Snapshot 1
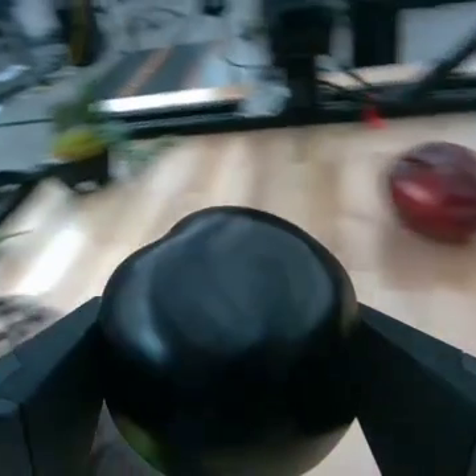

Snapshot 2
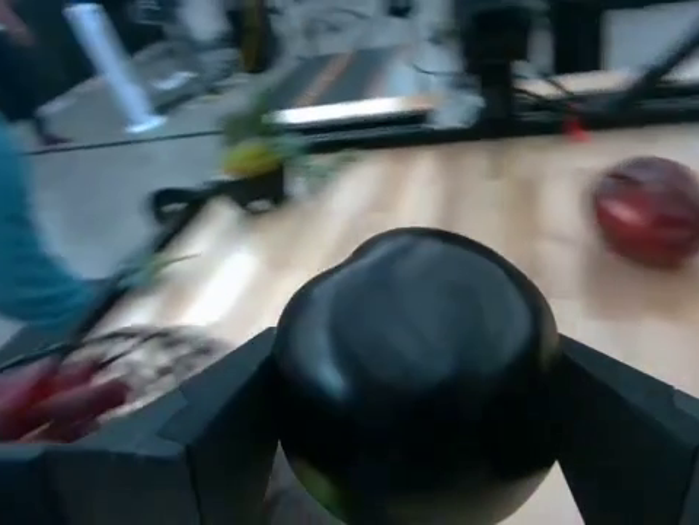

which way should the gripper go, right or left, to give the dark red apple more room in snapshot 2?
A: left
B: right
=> A
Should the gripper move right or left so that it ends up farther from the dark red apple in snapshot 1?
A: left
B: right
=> A
